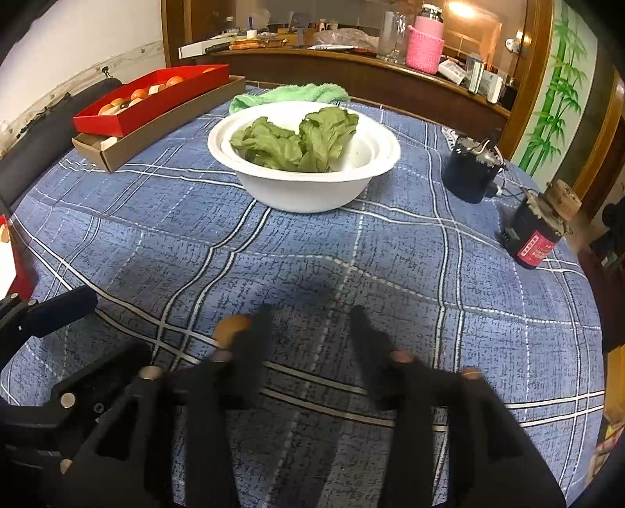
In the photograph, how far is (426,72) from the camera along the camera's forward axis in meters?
0.385

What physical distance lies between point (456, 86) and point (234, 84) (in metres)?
0.467

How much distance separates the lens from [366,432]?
94 mm

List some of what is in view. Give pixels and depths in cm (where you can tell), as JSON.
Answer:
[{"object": "dark cup", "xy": [471, 172], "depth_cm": 19.4}, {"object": "dark jar", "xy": [535, 231]}]

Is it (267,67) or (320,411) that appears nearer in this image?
(320,411)

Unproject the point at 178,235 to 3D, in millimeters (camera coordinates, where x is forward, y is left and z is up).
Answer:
(161, 98, 14)

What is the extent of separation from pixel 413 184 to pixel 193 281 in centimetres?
21.7

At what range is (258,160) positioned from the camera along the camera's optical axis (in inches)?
6.71

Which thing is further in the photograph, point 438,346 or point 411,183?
point 411,183

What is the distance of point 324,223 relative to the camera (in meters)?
0.178

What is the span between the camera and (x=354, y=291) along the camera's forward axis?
0.467 feet

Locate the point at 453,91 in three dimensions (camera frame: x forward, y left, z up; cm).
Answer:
(37.1, -32.1, 36.3)

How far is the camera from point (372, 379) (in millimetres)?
72

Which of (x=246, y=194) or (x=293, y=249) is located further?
(x=246, y=194)

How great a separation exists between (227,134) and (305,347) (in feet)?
0.549

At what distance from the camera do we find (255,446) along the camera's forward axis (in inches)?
3.42

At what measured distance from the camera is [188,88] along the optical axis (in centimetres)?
27.2

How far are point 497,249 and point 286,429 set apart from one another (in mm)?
224
